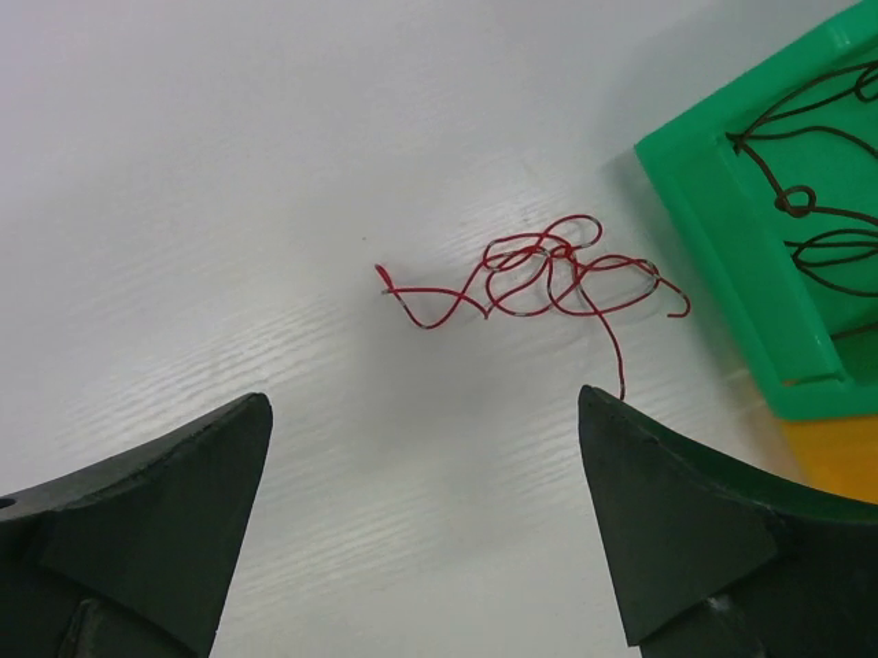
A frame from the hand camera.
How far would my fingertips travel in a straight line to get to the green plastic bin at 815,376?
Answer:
14.5 centimeters
